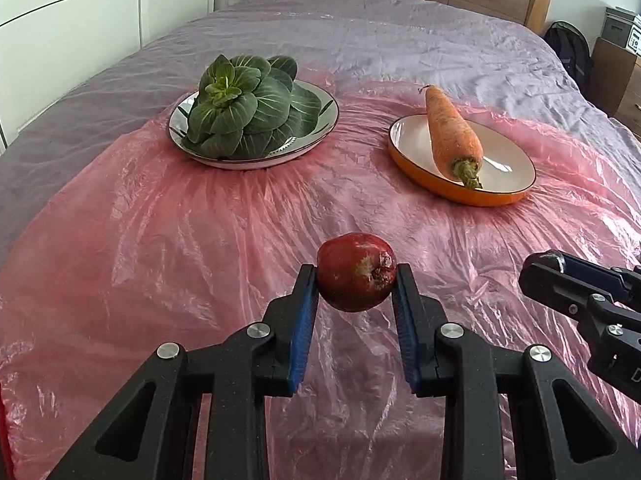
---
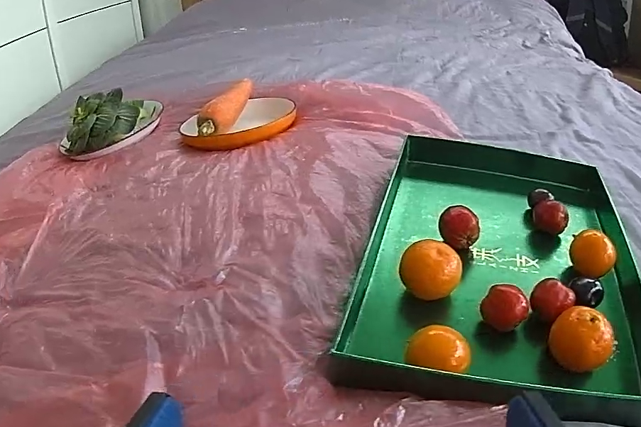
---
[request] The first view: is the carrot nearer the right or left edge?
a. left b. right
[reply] b. right
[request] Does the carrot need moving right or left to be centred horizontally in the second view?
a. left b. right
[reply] b. right
